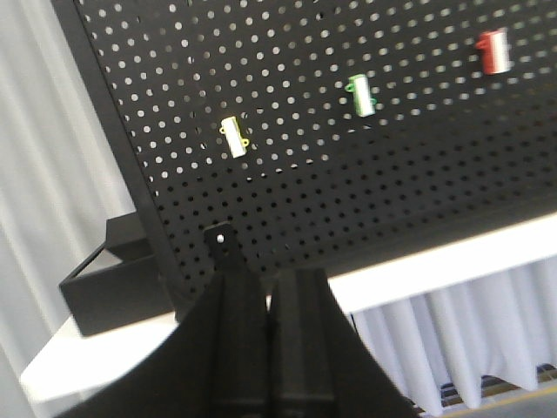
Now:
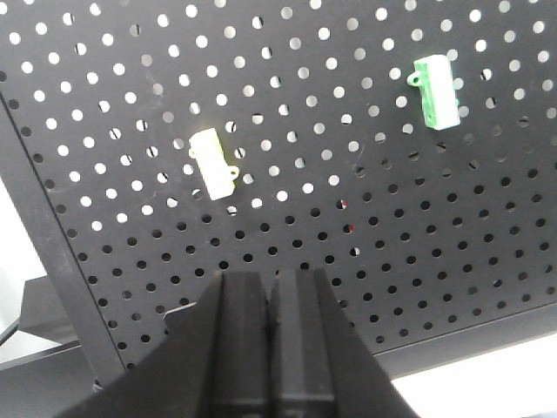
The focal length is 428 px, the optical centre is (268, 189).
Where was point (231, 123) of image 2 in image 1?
[244, 113]
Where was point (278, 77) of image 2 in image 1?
[271, 87]
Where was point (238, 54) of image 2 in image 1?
[249, 73]
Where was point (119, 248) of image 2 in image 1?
[177, 188]
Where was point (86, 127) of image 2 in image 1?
[160, 115]
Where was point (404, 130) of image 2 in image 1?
[345, 117]
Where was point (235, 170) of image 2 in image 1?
[246, 141]
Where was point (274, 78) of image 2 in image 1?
[269, 87]
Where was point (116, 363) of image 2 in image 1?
[173, 261]
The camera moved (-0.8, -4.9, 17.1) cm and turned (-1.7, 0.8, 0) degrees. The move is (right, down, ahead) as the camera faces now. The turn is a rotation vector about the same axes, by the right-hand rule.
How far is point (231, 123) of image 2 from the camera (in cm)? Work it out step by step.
Same point in image 1: (244, 113)
Lens distortion: small
Corrected for the turn = (244, 113) rotated by (1.7, -0.8, 0) degrees = (238, 100)
Disparity in y = 100 - 123 = -23 px
Pixels from centre = 100 - 189 = -89 px
Depth = (focal length × move down - pixels from centre × move ahead) / disparity = (428 × (-4.9) - (-89) × 17.1) / (-23) = (-2097.2 - (-1521.9)) / (-23) = -575.3 / (-23) = 25.0 cm
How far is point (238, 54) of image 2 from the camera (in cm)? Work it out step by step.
Same point in image 1: (249, 73)
Lens distortion: small
Corrected for the turn = (249, 73) rotated by (1.7, -0.8, 0) degrees = (243, 59)
Disparity in x = 243 - 238 = 5 px, too small to triangulate
Depth ≈ 23.1 cm
